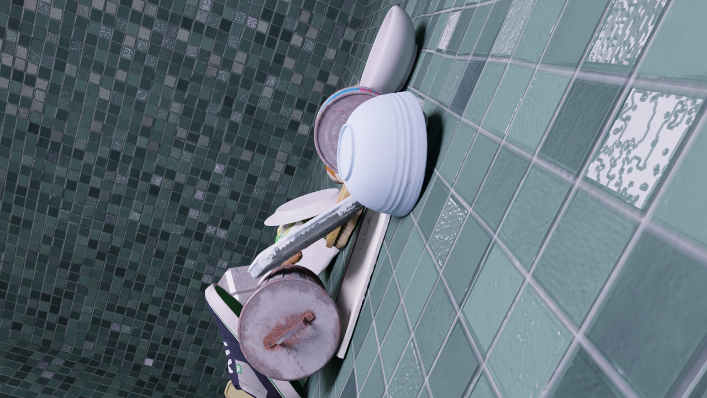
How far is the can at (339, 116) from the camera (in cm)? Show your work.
Edges: (368, 87), (325, 165)
True size ≈ 13.1 cm
Size in the image = √((368 - 325)² + (165 - 87)²) = 89 px
Focal length ≈ 510 px
Depth = focal length × true size / size in the image = 510 × 13.1 / 89 = 75.1 cm
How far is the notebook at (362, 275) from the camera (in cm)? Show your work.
Edges: (382, 213), (337, 356)
True size ≈ 21.5 cm
Size in the image = √((382 - 337)² + (356 - 213)²) = 150 px
Depth = focal length × true size / size in the image = 510 × 21.5 / 150 = 73.1 cm
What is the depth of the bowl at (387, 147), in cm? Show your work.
Edges: (399, 91), (399, 217)
True size ≈ 15.0 cm
Size in the image = 217 - 91 = 126 px
Depth = focal length × true size / size in the image = 510 × 15.0 / 126 = 60.7 cm
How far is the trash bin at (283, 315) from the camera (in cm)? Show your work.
Edges: (289, 265), (289, 381)
True size ≈ 16.6 cm
Size in the image = 381 - 265 = 116 px
Depth = focal length × true size / size in the image = 510 × 16.6 / 116 = 73.0 cm
